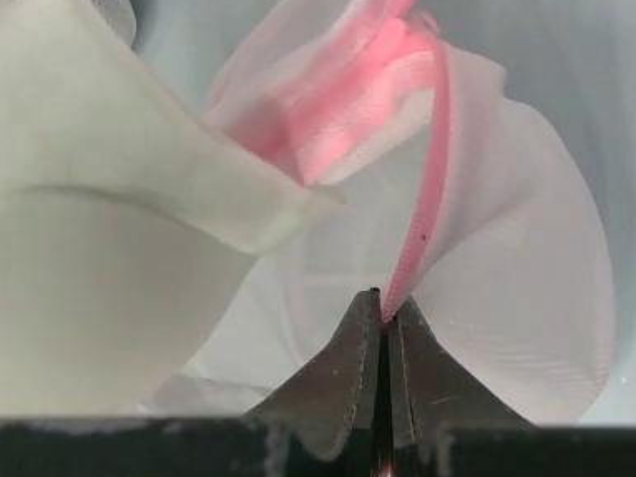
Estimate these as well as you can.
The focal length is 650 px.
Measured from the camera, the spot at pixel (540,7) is 0.23m away.
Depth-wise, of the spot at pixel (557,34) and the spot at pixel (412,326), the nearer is the spot at pixel (412,326).
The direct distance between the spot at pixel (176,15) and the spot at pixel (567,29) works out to 0.21m.
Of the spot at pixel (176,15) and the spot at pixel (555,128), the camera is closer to the spot at pixel (555,128).
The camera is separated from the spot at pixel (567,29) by 0.23m.
